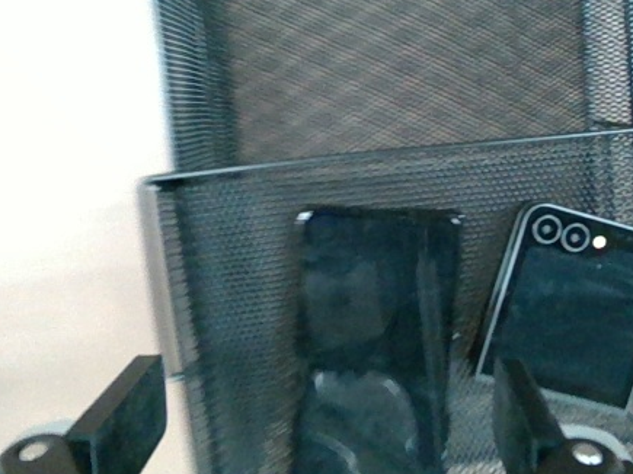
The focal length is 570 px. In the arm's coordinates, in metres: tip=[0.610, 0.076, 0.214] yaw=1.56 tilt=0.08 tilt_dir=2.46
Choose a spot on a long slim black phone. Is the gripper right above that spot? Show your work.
Long slim black phone: at (376, 326)
Spot straight below the gripper: (335, 296)
Offset right in the picture ~ 0.017 m
Offset up in the picture ~ -0.014 m
Picture right, in the arm's axes = (cos(yaw), sin(yaw)) = (cos(1.56), sin(1.56)) = (0.011, 1.000)
Picture up, in the arm's axes = (-sin(yaw), cos(yaw)) = (-1.000, 0.011)
Move = offset right * picture right + offset up * picture up = 0.017 * (0.011, 1.000) + (-0.014) * (-1.000, 0.011) = (0.014, 0.017) m
New position = tip + move = (0.610, 0.076) + (0.014, 0.017) = (0.624, 0.093) m
Length of the move = sqrt(0.014**2 + 0.017**2) = 0.022 m
Lined up (within 0.02 m)? 0.022 >= 0.02, so no
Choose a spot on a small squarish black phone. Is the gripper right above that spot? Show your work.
Small squarish black phone: at (581, 304)
Spot straight below the gripper: (335, 296)
Offset right in the picture ~ 0.105 m
Offset up in the picture ~ -0.005 m
Picture right, in the arm's axes = (cos(yaw), sin(yaw)) = (cos(1.56), sin(1.56)) = (0.011, 1.000)
Picture up, in the arm's axes = (-sin(yaw), cos(yaw)) = (-1.000, 0.011)
Move = offset right * picture right + offset up * picture up = 0.105 * (0.011, 1.000) + (-0.005) * (-1.000, 0.011) = (0.006, 0.105) m
New position = tip + move = (0.610, 0.076) + (0.006, 0.105) = (0.616, 0.181) m
Length of the move = sqrt(0.006**2 + 0.105**2) = 0.105 m
Lined up (within 0.02 m)? 0.105 >= 0.02, so no
